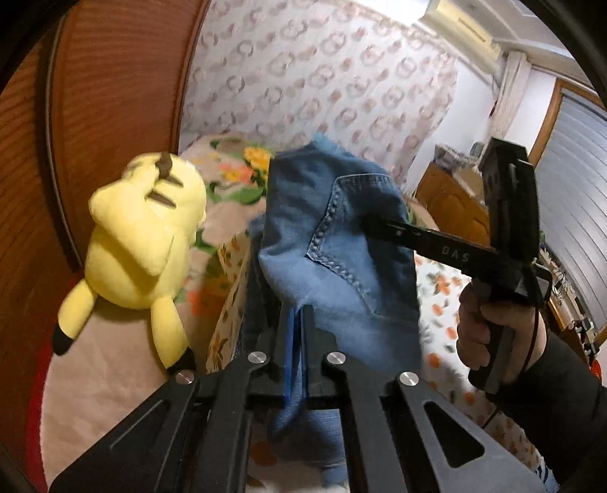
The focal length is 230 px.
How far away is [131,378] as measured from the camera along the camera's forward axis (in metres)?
0.286

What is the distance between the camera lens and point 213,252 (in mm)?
560

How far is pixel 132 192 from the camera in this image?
1.077 feet

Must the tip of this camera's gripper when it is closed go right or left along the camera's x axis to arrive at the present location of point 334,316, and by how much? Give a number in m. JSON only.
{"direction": "right", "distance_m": 0.023}

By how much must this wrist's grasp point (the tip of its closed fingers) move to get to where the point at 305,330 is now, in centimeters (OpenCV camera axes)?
(0.4, -0.3, -3.4)

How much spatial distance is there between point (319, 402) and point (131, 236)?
1.175 feet

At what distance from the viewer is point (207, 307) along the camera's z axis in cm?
45.3

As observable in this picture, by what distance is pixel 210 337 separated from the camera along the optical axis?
1.349 ft

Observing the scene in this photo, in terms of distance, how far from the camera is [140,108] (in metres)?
0.520

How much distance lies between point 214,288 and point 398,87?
2.060 m

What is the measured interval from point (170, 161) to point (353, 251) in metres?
0.474

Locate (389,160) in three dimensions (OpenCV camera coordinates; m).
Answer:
(0.857, -0.866, 1.937)

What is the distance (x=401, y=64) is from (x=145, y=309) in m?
2.260

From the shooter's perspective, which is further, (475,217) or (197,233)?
(475,217)

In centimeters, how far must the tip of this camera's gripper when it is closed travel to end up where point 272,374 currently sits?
5.9

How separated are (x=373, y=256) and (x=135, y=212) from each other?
1.183ft

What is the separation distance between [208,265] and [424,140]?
2178 millimetres

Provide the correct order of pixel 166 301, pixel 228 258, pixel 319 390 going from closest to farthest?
pixel 319 390 → pixel 166 301 → pixel 228 258

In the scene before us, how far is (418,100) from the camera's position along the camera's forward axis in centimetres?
153.6

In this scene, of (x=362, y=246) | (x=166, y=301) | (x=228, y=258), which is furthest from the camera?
(x=228, y=258)

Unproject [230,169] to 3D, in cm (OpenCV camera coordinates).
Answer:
(-26.4, -33.6, 86.4)

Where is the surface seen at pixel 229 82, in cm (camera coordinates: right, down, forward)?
(-53.5, -136.5, 143.9)

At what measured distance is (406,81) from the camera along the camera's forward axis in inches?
56.29

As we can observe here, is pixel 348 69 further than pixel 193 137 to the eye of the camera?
No

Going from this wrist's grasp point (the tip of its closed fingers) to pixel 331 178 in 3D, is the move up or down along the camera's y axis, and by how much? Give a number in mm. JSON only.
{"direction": "up", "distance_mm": 97}

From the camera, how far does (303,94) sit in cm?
155.0
